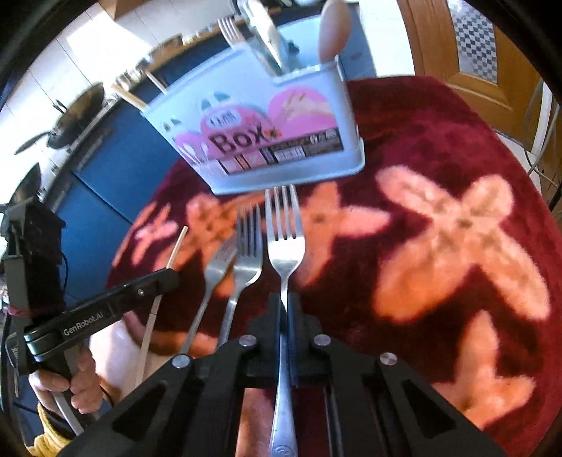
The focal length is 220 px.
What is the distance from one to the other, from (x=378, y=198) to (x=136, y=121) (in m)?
0.664

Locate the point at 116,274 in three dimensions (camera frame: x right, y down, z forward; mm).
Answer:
(-252, 45, 257)

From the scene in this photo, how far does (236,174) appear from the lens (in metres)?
0.218

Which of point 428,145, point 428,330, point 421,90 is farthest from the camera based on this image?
point 421,90

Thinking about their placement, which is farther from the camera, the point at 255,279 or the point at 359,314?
the point at 255,279

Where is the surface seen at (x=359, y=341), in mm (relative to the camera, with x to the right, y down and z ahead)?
(44, 55, 107)

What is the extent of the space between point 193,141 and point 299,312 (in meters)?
0.184

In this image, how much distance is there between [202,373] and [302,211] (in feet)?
0.471

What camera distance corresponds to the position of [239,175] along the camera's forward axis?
0.715 ft

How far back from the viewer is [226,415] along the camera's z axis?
0.046 meters

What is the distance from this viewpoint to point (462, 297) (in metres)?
0.091

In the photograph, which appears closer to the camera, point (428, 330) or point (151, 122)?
point (428, 330)

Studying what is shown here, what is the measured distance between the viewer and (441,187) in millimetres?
139

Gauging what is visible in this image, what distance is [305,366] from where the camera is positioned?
0.230 ft

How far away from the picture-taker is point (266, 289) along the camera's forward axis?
0.496 feet

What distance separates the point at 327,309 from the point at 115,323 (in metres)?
0.269

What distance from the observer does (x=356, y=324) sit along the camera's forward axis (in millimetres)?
114

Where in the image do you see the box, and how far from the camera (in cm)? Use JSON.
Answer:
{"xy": [281, 141], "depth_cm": 16.8}
